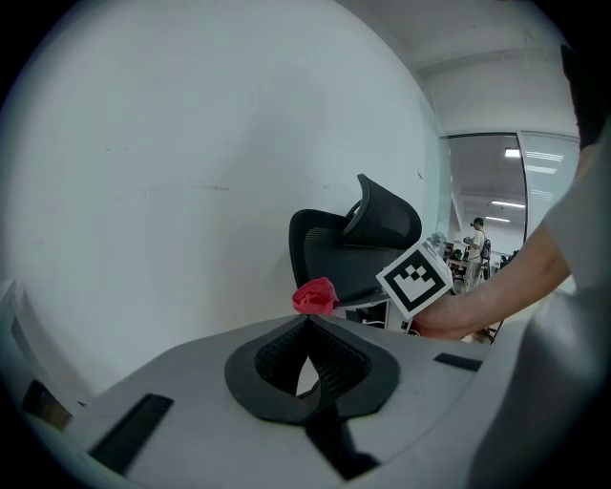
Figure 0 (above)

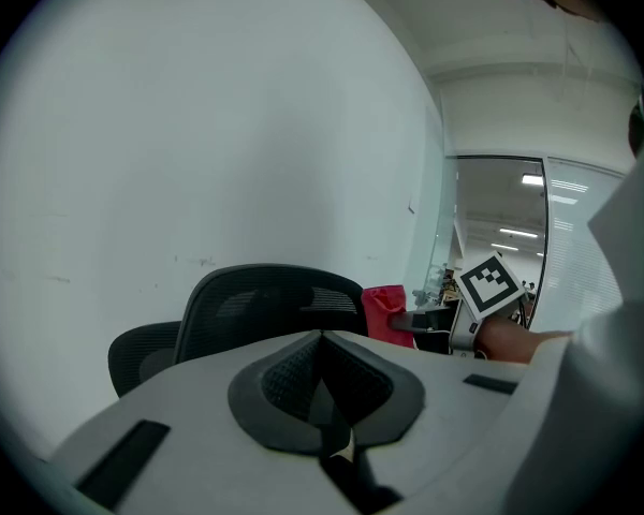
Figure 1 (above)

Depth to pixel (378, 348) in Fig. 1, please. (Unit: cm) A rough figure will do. 7 centimeters
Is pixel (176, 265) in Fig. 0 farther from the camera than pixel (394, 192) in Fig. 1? no
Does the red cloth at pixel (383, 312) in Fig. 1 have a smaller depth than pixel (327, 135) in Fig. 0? yes
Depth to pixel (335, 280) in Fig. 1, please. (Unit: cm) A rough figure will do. 28 centimeters
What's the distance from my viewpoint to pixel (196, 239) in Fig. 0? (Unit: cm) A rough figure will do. 25 centimeters
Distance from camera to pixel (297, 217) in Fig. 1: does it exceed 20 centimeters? yes
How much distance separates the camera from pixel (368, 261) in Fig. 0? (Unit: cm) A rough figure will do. 39 centimeters
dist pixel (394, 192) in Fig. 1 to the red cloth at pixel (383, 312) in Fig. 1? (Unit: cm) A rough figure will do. 52 centimeters
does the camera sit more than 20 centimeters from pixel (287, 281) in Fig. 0 yes
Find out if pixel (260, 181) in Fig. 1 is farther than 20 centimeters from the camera yes
